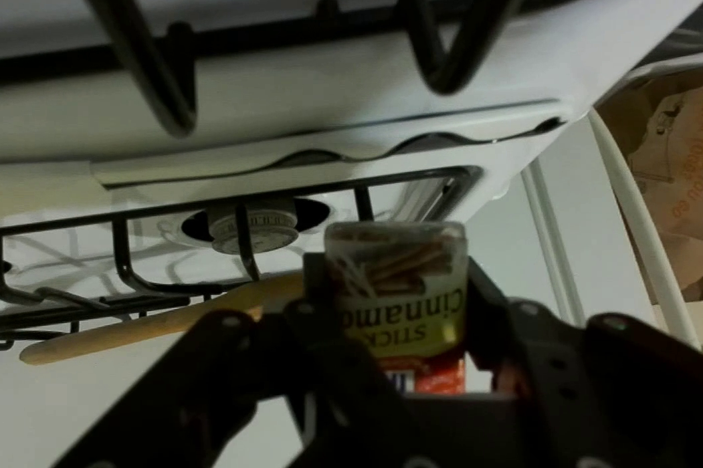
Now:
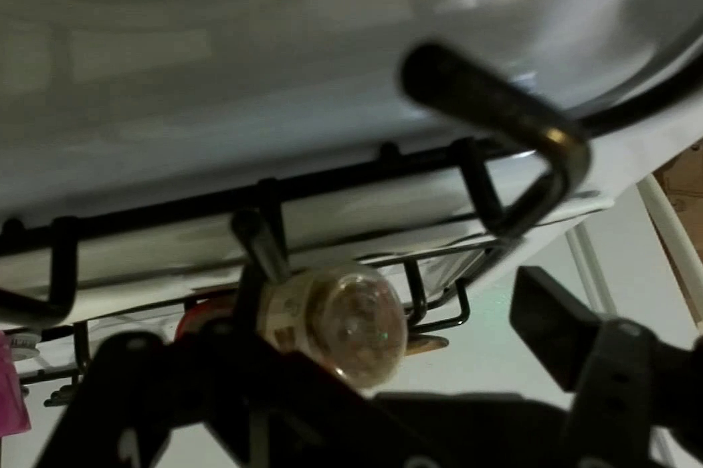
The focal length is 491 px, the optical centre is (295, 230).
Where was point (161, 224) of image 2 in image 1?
[51, 78]
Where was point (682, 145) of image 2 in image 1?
[655, 37]
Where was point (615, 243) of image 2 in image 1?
[577, 211]
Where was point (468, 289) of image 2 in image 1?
hidden
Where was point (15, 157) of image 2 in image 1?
out of view
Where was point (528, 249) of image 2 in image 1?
[488, 186]
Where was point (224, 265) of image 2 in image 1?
[143, 159]
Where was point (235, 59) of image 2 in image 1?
out of view
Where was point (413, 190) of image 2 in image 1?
[355, 63]
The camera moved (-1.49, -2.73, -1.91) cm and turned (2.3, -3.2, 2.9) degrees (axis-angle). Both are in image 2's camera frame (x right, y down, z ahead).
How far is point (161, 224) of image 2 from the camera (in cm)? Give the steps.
Same point in image 1: (51, 78)
Lens distortion: small
Without the rotation = (51, 78) rotated by (-2.3, 3.2, -2.9) degrees = (80, 114)
Parallax in y = 114 - 224 = -110 px
Pixels from centre = 114 - 230 = -116 px
Depth = (focal length * move down - pixels from centre * move ahead) / parallax = (491 * (-2.73) - (-116) * (-1.91)) / (-110) = (-1340.43 - 221.56) / (-110) = -1561.99 / (-110) = 14.2 cm
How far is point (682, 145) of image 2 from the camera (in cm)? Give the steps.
Same point in image 1: (655, 37)
Lens distortion: small
Without the rotation = (655, 37) rotated by (-2.3, 3.2, -2.9) degrees = (682, 33)
Parallax in y = 33 - 145 = -112 px
Pixels from centre = 33 - 230 = -197 px
Depth = (focal length * move down - pixels from centre * move ahead) / parallax = (491 * (-2.73) - (-197) * (-1.91)) / (-112) = (-1340.43 - 376.27) / (-112) = -1716.7 / (-112) = 15.3 cm
